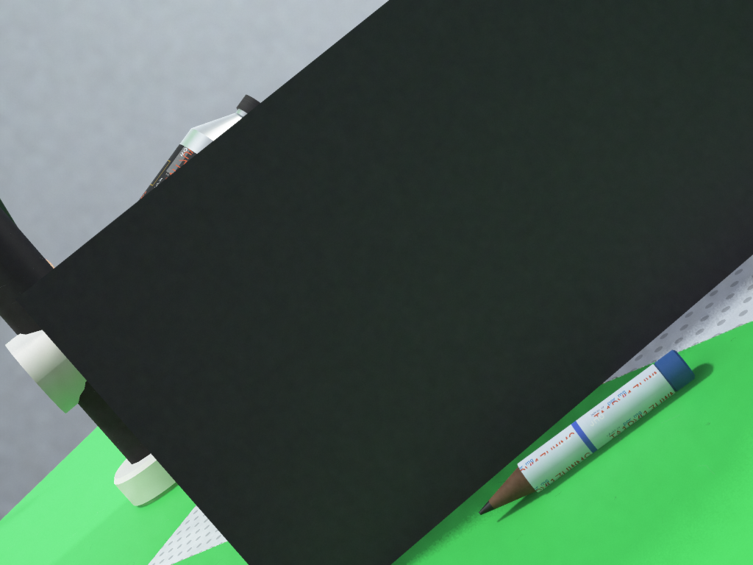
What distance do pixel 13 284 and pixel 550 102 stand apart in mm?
621

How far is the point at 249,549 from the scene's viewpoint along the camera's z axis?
565 mm

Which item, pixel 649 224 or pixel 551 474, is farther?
pixel 649 224

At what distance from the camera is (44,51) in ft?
11.85

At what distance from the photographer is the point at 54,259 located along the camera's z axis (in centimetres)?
397.1

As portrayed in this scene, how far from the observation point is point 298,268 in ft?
1.83

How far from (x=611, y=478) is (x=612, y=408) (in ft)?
0.12

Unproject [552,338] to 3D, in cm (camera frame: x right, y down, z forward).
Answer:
(9.0, 2.8, 58.4)

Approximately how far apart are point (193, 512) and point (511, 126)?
1.614 feet

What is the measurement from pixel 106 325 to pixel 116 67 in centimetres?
316.9

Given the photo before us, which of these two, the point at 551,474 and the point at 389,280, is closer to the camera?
the point at 551,474

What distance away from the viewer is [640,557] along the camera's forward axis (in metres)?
0.43

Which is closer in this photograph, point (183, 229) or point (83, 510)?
point (183, 229)

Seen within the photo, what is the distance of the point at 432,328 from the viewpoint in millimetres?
572

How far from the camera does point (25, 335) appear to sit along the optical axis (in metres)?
1.04

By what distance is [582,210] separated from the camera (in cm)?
58.1

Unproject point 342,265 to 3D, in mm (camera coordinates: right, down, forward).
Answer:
(-17, -8, 561)

